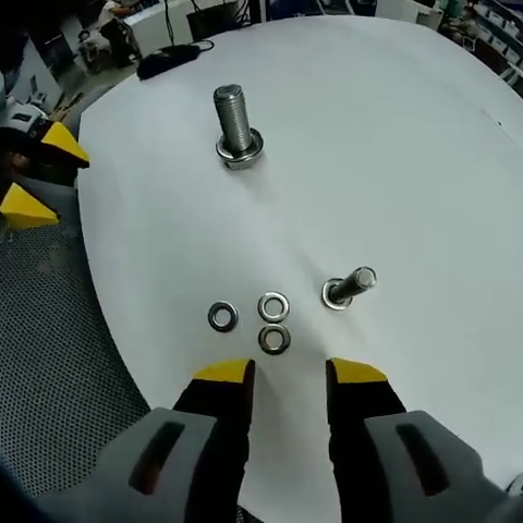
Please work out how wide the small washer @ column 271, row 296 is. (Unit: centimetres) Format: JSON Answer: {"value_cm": 1.9}
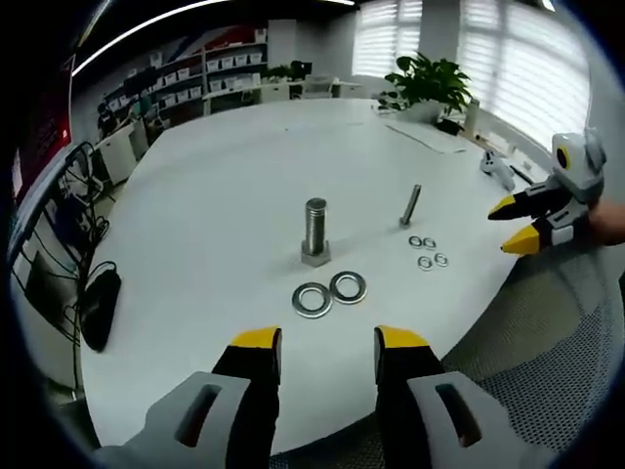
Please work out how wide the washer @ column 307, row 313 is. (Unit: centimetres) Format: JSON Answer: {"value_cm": 3.6}
